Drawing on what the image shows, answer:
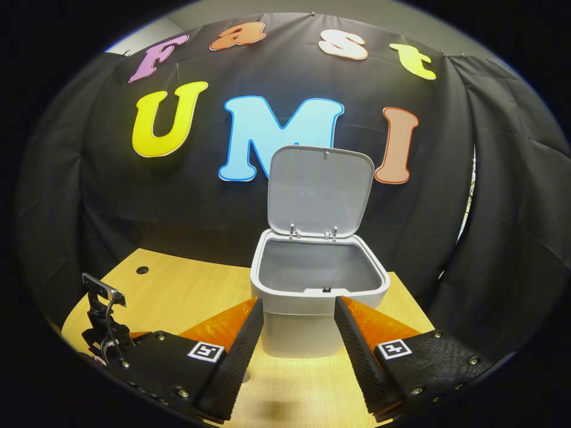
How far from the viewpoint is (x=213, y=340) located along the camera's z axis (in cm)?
7.4

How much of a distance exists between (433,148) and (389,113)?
226 mm

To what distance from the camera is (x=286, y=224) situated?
376 mm

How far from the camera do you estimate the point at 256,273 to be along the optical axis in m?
0.24

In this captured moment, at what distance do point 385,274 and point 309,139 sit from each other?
0.43 m

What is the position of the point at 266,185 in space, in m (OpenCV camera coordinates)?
(-0.055, -0.095, 0.548)

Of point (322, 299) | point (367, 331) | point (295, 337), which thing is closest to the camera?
point (367, 331)

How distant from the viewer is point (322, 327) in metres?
0.24

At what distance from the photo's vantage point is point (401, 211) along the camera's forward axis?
57.9 cm

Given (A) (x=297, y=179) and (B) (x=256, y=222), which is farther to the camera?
(B) (x=256, y=222)

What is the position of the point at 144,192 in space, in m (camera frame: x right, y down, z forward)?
(-0.516, -0.091, 0.548)

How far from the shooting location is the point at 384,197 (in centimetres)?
56.2

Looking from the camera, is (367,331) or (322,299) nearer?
(367,331)

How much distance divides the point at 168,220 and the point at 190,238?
11.3 centimetres

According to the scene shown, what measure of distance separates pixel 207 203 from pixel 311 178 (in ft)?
1.25

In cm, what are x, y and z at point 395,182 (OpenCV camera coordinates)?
(35.8, -12.0, 54.4)

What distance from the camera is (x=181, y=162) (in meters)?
0.52

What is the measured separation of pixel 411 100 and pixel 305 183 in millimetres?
566

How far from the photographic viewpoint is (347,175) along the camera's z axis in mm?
320

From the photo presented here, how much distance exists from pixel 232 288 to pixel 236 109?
2.012 ft

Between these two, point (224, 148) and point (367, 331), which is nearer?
point (367, 331)

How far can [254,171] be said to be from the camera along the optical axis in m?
0.53

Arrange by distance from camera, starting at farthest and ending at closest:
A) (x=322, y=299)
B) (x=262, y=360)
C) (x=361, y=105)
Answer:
(x=361, y=105)
(x=262, y=360)
(x=322, y=299)
